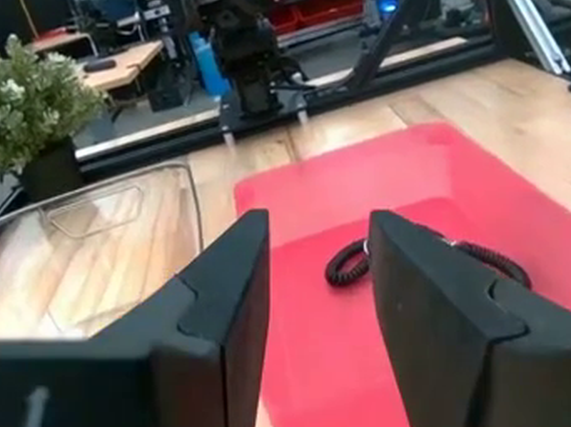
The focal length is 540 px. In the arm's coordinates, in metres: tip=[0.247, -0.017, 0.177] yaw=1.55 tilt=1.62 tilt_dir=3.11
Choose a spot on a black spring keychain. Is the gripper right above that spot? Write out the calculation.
Black spring keychain: pixel (344, 274)
Going straight down, the gripper lands: below the image
Offset right in the image: about -0.003 m
Offset up in the image: about 0.263 m
Image right, in the arm's axes = (cos(yaw), sin(yaw)) = (cos(1.55), sin(1.55)) = (0.021, 1.000)
Image up, in the arm's axes = (-sin(yaw), cos(yaw)) = (-1.000, 0.021)
Move = offset right * image right + offset up * image up = -0.003 * (0.021, 1.000) + 0.263 * (-1.000, 0.021) = (-0.263, 0.003) m
Target = tip + move = (0.247, -0.017) + (-0.263, 0.003) = (-0.016, -0.014) m
Length of the move = sqrt((-0.263)^2 + 0.003^2) = 0.263 m
Lined up (within 0.02 m)? 0.263 >= 0.02, so no
